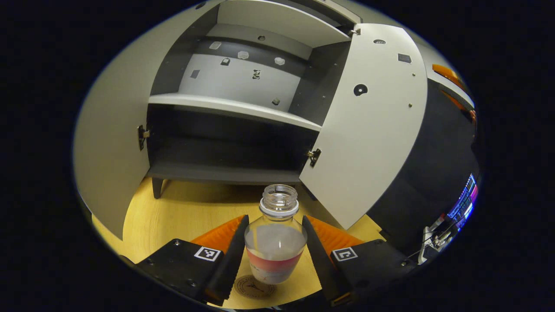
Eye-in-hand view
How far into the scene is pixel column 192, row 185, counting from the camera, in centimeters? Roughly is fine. About 37 cm
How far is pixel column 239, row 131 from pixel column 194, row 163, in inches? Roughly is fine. About 10 in
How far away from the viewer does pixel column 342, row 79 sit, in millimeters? About 307 mm
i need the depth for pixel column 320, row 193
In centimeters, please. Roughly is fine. About 32 cm
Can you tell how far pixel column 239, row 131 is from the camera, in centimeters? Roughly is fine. About 51 cm
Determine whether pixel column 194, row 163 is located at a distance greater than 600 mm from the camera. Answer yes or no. No
